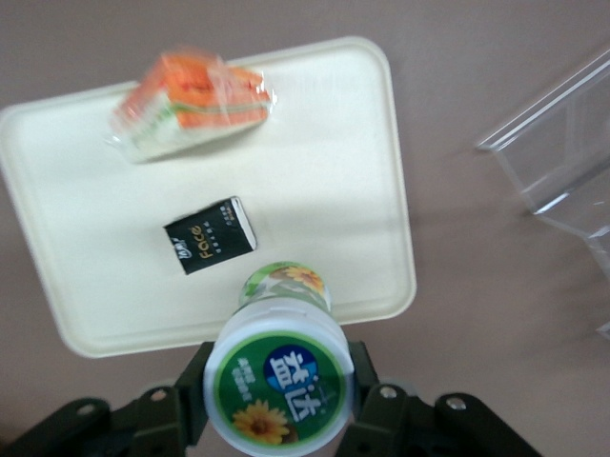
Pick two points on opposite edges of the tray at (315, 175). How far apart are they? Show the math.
Real size ≈ 39.1 cm
Edges: (24, 231), (402, 172)
Apparent size = √((402 − 24)² + (231 − 172)²) = 383 px
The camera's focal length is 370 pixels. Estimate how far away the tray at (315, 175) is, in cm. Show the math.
Distance from the camera = focal length × real size ÷ apparent size = 370 × 39.1 ÷ 383 = 37.8 cm
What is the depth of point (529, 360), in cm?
38.5
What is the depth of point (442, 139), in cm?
34.1
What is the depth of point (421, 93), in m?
0.333
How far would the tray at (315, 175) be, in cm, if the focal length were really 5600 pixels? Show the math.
Distance from the camera = focal length × real size ÷ apparent size = 5600 × 39.1 ÷ 383 = 571.7 cm
